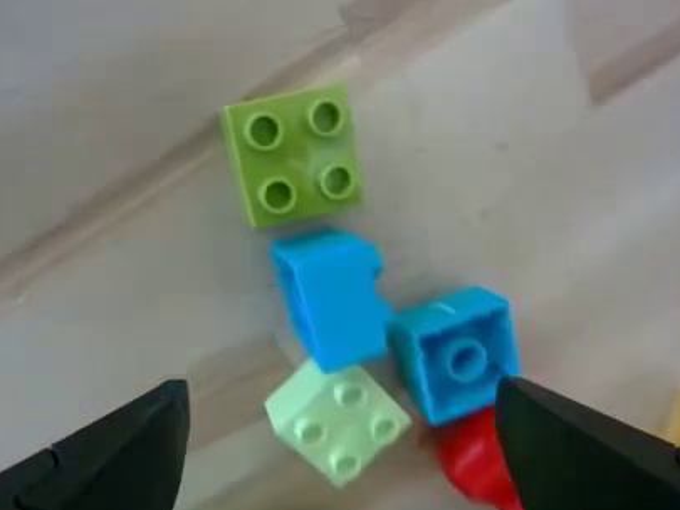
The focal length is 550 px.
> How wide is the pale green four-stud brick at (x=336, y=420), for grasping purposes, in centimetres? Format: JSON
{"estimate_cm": 3.5}
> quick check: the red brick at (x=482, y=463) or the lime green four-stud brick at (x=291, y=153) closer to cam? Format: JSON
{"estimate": "lime green four-stud brick"}
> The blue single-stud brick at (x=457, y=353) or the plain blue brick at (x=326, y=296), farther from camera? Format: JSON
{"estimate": "blue single-stud brick"}
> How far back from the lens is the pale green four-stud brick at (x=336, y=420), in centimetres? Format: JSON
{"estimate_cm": 16.4}
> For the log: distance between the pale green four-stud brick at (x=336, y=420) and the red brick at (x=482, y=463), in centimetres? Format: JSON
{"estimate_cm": 5.2}
